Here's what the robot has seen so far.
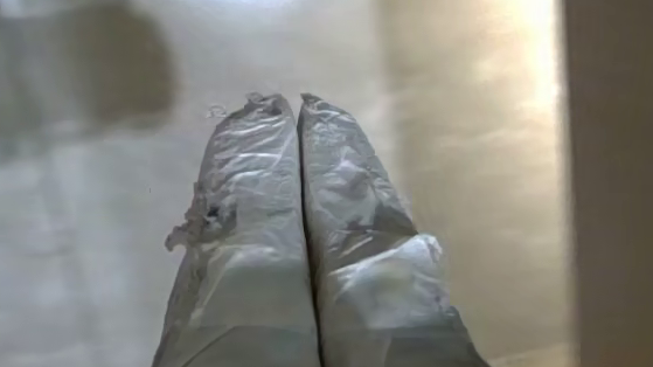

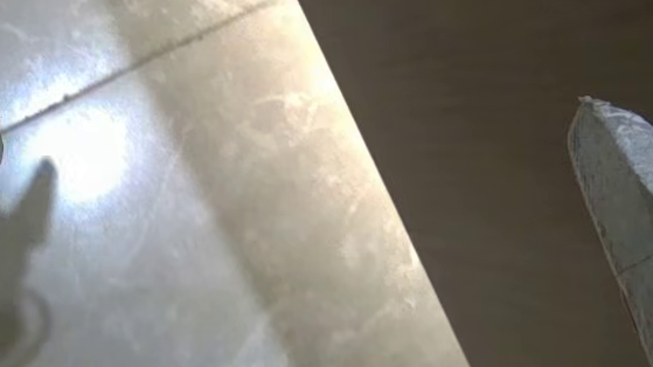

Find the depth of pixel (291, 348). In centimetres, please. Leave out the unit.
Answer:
70.3
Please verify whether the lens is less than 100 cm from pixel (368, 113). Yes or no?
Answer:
Yes.
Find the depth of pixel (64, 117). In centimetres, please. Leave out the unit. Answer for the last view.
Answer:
61.2
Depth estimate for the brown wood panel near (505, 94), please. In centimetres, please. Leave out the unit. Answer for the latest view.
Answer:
35.2
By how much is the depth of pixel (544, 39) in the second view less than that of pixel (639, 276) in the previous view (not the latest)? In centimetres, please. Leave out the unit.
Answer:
19.6
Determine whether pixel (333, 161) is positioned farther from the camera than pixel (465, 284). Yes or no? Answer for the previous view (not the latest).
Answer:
No.
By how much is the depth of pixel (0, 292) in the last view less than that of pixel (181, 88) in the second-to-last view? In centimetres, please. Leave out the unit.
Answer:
10.4
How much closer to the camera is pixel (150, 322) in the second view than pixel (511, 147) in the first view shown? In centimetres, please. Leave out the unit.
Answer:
14.5
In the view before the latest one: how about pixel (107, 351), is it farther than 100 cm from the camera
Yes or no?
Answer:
No.
